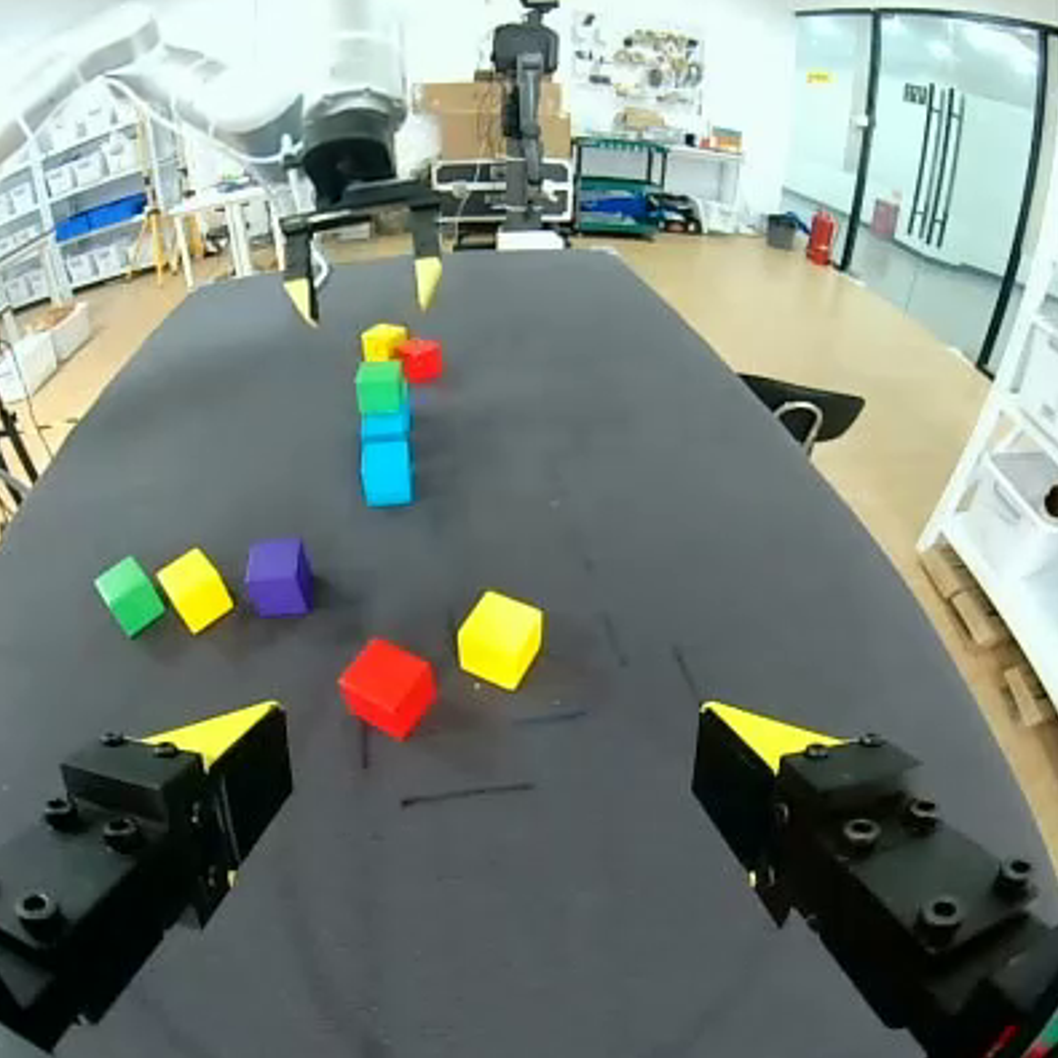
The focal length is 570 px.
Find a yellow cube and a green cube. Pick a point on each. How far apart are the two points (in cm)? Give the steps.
Yellow cube: pixel (504, 628), depth: about 25.9 cm
Green cube: pixel (129, 593), depth: about 26.6 cm
Difference across the image: about 21.4 cm
Depth difference = 26.6 - 25.9 = 0.7 cm
Straight-line distance = sqrt(difference across the image^2 + depth difference^2) = sqrt(21.4^2 + 0.7^2) = 21.4 cm
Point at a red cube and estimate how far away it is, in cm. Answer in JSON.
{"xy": [384, 681], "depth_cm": 23.6}
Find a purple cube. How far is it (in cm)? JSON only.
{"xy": [277, 571], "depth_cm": 28.1}
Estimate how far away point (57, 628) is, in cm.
27.5
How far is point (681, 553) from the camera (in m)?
0.337
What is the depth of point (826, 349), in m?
2.478
